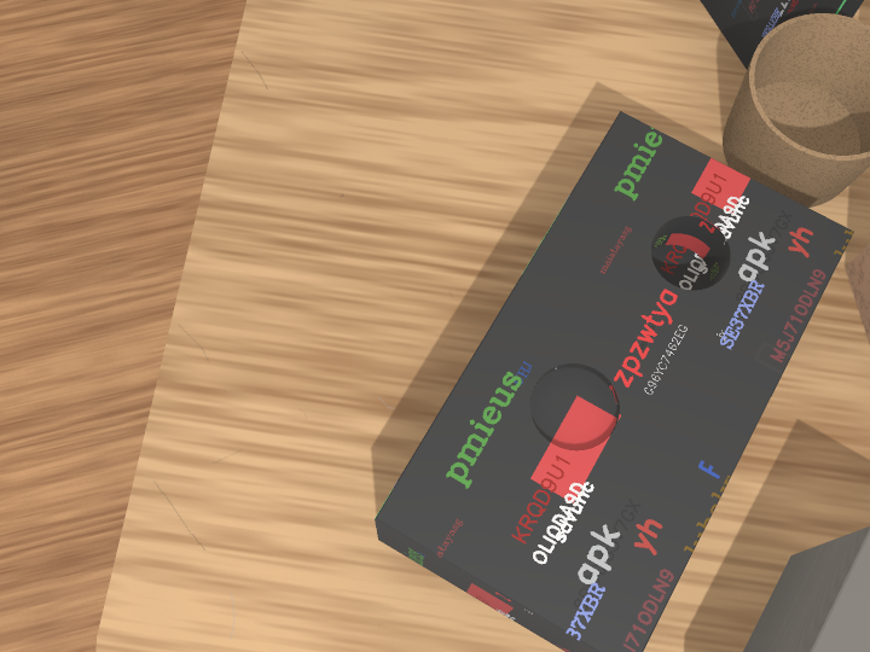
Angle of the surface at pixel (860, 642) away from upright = 90 degrees
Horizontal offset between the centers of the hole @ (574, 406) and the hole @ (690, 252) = 6.8 centimetres
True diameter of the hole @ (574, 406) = 2.9 centimetres
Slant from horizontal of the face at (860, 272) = 90 degrees
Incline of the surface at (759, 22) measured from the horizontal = 90 degrees
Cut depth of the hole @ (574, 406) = 0.5 centimetres
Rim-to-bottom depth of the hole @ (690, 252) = 2.5 centimetres
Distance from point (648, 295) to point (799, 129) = 12.1 centimetres
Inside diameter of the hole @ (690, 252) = 2.7 centimetres
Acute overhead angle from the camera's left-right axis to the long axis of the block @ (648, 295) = 60 degrees
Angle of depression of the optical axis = 71 degrees
